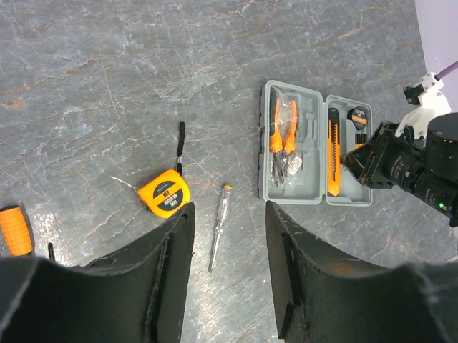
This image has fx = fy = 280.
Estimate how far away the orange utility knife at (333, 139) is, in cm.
51.5
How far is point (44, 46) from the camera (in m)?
0.342
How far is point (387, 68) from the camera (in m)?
0.628
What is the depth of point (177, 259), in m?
0.098
